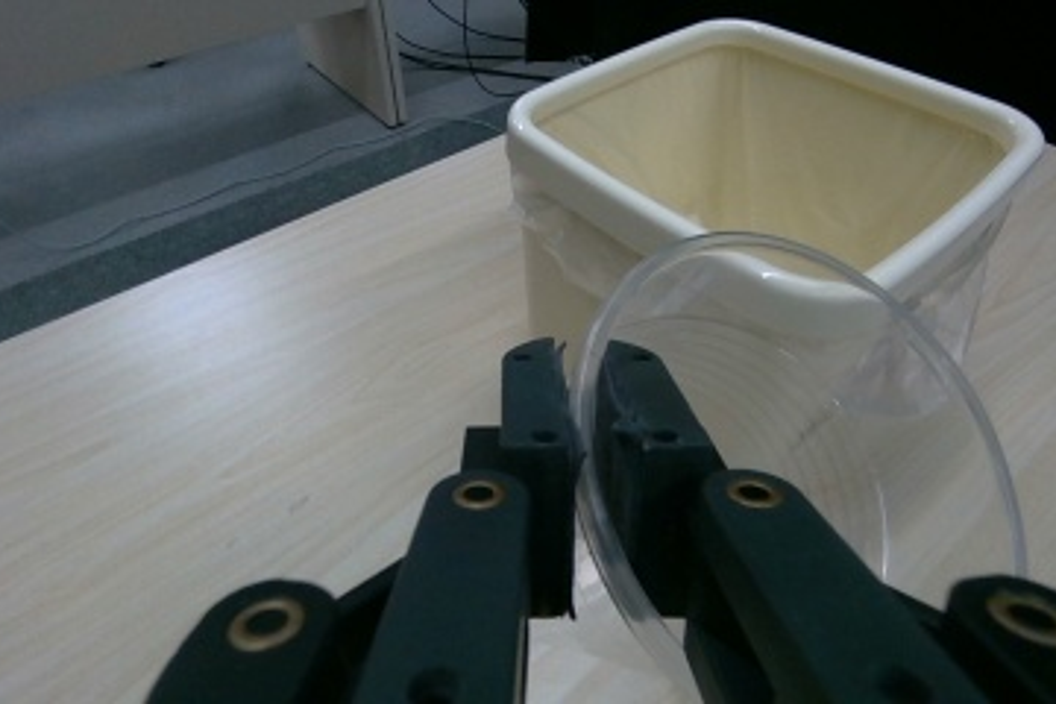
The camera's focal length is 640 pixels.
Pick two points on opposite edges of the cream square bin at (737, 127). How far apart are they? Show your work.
Physical size ≈ 17.2 cm
Opposite edges: (513, 181), (1009, 192)
Size in pixels = √((1009 − 513)² + (192 − 181)²) = 496 px
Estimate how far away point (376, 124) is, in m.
1.843
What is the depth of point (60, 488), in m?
0.304
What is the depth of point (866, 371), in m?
0.169
